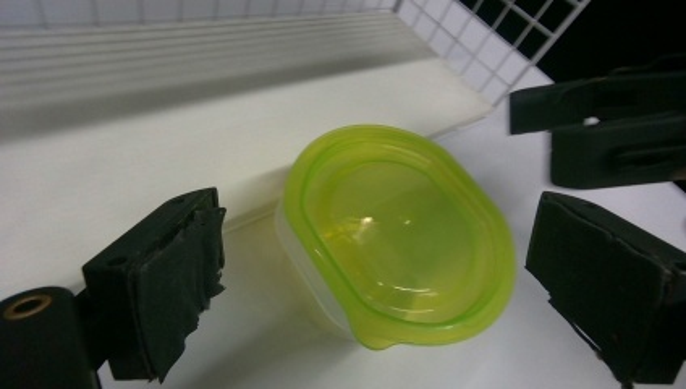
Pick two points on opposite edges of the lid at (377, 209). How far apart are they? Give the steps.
Actual size ≈ 10.1 cm
Opposite edges: (327, 133), (464, 340)
Apparent size = √((464 - 327)² + (340 - 133)²) = 248 px
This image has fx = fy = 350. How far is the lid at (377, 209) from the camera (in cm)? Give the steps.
Depth = focal length · actual size / apparent size = 350 · 10.1 / 248 = 14.3 cm
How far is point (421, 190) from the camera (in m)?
0.170
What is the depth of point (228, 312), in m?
0.161
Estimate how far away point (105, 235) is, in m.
0.148
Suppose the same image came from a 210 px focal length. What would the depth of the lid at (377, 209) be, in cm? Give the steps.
Depth = focal length · actual size / apparent size = 210 · 10.1 / 248 = 8.6 cm
